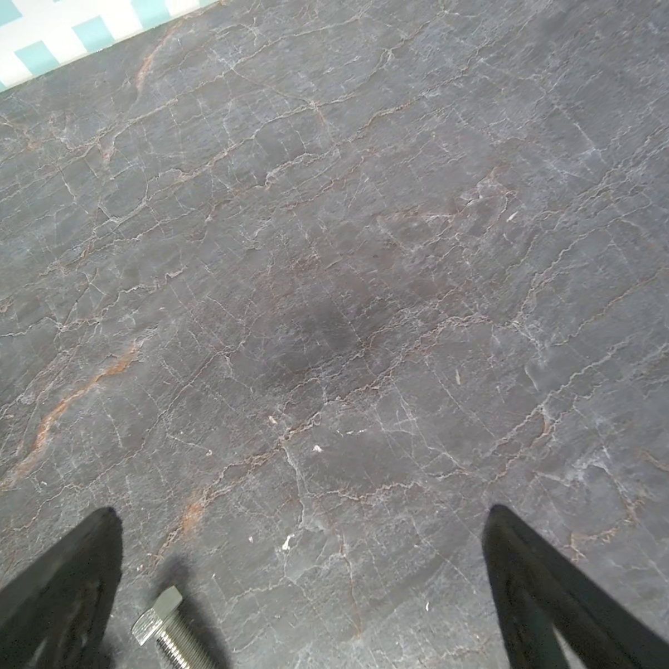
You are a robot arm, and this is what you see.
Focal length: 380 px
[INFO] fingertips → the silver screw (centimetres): 13.8
